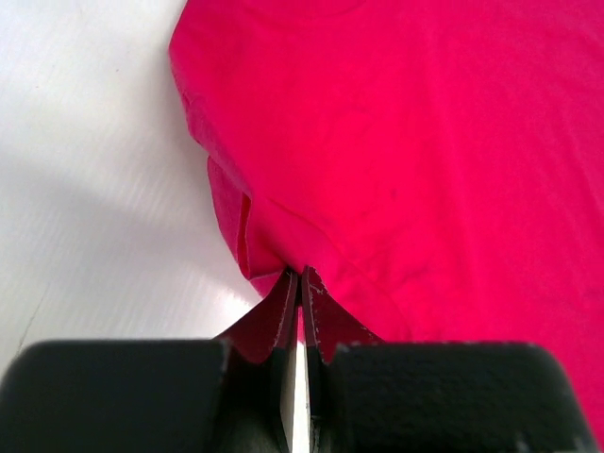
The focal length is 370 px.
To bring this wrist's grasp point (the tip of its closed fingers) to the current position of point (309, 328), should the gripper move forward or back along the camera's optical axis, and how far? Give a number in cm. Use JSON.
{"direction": "back", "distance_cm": 6.3}

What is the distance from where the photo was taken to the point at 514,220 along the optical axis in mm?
289

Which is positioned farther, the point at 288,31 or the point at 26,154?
the point at 288,31

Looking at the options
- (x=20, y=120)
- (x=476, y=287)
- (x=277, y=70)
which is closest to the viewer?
(x=20, y=120)

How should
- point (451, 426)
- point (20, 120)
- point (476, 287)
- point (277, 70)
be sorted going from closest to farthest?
point (451, 426), point (20, 120), point (277, 70), point (476, 287)

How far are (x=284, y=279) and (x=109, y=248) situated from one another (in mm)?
127

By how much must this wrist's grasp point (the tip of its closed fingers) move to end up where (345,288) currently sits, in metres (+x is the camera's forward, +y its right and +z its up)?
(0.084, 0.028, -0.018)

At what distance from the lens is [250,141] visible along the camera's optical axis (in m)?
0.224

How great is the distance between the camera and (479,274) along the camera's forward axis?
0.274 meters

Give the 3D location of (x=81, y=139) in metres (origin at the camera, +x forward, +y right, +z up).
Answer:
(0.199, -0.121, 0.051)

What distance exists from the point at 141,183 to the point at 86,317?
3.10 inches

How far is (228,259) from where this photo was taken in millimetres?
224

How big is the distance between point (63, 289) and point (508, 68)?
0.345 meters

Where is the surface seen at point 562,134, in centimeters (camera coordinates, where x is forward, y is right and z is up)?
(30.6, 21.5, 8.2)

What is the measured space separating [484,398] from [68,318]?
0.220 m

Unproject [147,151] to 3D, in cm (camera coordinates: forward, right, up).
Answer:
(20.9, -8.9, 4.6)

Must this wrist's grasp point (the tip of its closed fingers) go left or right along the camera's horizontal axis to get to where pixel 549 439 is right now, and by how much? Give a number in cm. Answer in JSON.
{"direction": "right", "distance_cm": 2.1}

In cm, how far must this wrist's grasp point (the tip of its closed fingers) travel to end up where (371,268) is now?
10.9

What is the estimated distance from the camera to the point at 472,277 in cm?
27.1

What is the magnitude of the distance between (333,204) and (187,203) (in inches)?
3.57

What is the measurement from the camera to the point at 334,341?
0.077 metres

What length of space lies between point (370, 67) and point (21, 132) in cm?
21.1

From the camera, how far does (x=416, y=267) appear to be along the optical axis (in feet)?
0.846

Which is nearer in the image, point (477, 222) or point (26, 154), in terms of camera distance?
point (26, 154)

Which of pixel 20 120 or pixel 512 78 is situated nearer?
pixel 20 120

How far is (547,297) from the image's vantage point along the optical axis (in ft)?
0.973

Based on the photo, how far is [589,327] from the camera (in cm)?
31.0
